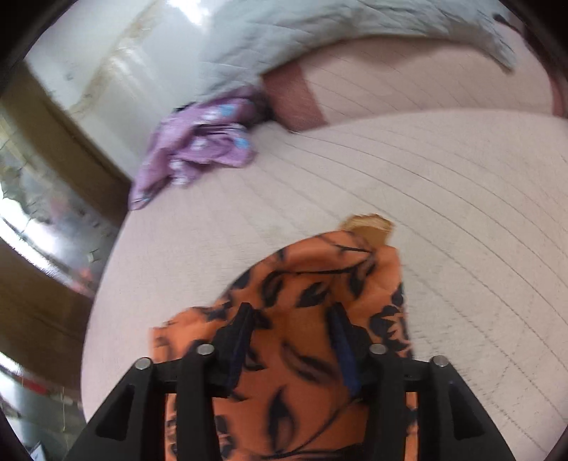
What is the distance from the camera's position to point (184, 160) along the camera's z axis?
34.0 cm

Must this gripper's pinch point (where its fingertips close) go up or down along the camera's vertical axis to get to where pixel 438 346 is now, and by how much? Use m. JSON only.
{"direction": "down", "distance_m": 0.044}

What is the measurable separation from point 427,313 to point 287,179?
25.2cm

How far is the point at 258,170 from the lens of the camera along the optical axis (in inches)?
13.51

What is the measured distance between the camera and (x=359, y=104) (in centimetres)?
29.7

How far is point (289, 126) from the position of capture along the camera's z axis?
0.372 m

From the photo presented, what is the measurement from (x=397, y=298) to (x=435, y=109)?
0.365 meters

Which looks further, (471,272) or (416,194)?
(416,194)

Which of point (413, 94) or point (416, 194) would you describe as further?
point (413, 94)

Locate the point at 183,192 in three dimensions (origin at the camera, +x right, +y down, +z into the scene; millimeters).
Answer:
(-219, -124, 415)

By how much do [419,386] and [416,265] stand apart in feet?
0.441

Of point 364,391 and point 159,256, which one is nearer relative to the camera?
point 364,391

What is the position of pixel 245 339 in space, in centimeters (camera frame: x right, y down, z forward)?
(-1.9, 4.2, 9.6)

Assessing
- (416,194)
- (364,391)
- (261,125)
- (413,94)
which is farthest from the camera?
(261,125)

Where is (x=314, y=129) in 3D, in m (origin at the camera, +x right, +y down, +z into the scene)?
(0.051, -0.221, 0.353)

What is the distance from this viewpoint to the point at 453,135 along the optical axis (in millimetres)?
220

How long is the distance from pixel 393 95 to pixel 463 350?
37.4 cm

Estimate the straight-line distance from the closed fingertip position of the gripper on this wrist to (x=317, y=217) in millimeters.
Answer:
149

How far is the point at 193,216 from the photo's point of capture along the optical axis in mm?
358

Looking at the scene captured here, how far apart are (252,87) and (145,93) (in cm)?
57.2

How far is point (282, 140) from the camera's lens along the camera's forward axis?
0.364 meters

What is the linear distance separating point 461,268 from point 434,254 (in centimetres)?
3.1

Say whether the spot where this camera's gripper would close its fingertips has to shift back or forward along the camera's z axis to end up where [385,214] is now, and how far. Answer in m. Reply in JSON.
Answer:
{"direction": "forward", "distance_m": 0.083}

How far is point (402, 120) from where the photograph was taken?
277 millimetres

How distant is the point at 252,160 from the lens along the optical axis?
362 millimetres

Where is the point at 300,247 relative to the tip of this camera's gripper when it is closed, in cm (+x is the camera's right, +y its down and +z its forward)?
(0.8, -3.9, 1.6)

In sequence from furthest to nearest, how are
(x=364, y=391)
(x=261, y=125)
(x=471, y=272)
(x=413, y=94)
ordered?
(x=261, y=125) > (x=413, y=94) > (x=471, y=272) > (x=364, y=391)
